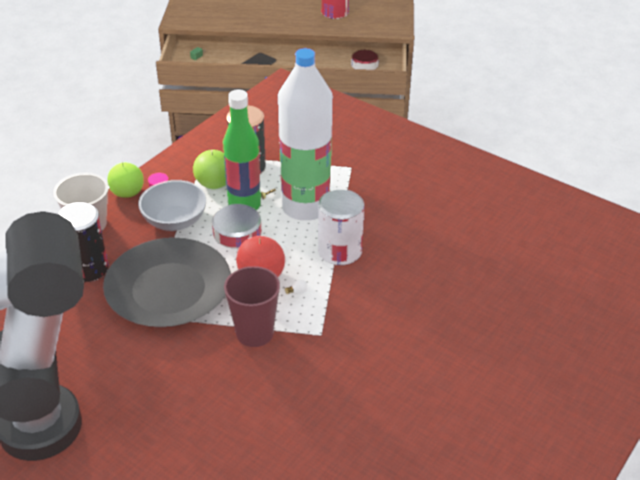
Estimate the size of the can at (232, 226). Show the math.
Real span ≈ 8.3 cm
Edge pixels: (212, 226), (261, 226)
Span in the image = 261 - 212 = 49 px
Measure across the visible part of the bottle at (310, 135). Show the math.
Real span ≈ 8.6 cm
Edge pixels: (279, 135), (331, 135)
Span in the image = 331 - 279 = 52 px
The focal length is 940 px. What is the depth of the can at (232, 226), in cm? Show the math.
Distance = focal length * real span / span in the image = 940 * 8.3 / 49 = 159.2 cm
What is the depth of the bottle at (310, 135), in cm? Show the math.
Distance = focal length * real span / span in the image = 940 * 8.6 / 52 = 155.5 cm
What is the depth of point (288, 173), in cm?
161.0
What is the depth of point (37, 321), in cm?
115.3
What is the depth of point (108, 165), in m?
3.248
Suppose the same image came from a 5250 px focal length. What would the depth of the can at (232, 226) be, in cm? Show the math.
Distance = focal length * real span / span in the image = 5250 * 8.3 / 49 = 889.3 cm
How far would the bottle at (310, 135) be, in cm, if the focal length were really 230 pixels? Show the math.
Distance = focal length * real span / span in the image = 230 * 8.6 / 52 = 38.0 cm
